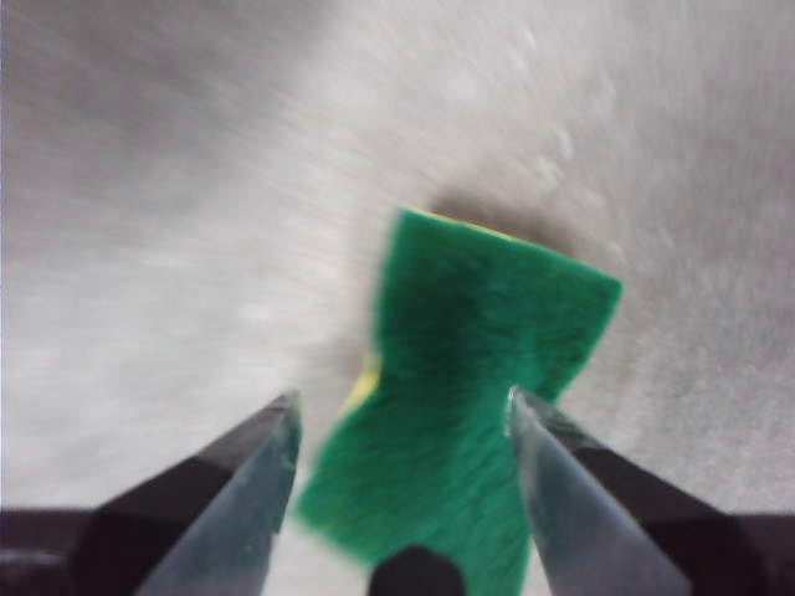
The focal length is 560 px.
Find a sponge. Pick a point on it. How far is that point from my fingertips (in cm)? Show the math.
Where the fingertips would meet: pixel (406, 404), depth ≈ 13.4 cm
Sponge: pixel (485, 311), depth ≈ 15.9 cm
Forward = object depth - fingertip depth = 15.9 - 13.4 = 2.5 cm
Right of the fingertips ≈ 2.2 cm
Down from the fingertips ≈ -2.2 cm
Straight-line distance = √(forward² + right² + down²) = √(2.5² + 2.2² + (-2.2)²) = 4.0 cm
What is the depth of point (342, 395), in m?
0.195
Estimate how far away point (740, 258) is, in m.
0.189
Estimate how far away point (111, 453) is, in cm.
20.0
